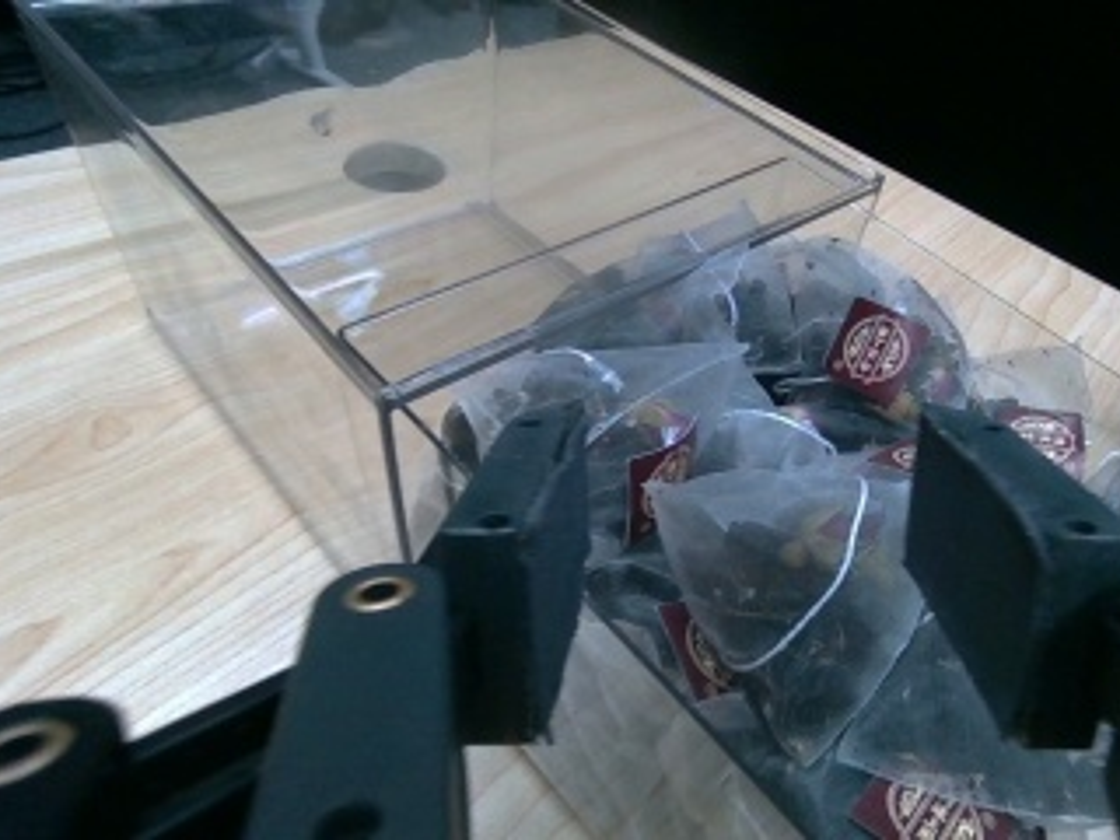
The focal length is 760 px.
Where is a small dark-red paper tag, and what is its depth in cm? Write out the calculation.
Location: (880, 341)
Edge pixels: (855, 391), (894, 313)
Span in the image = sqrt((894 - 855)^2 + (391 - 313)^2) = 87 px
True span ≈ 2.0 cm
Depth = focal length * true span / span in the image = 760 * 2.0 / 87 = 17.5 cm
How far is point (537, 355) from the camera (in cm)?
14.5
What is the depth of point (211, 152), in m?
0.258
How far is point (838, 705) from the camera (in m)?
0.123
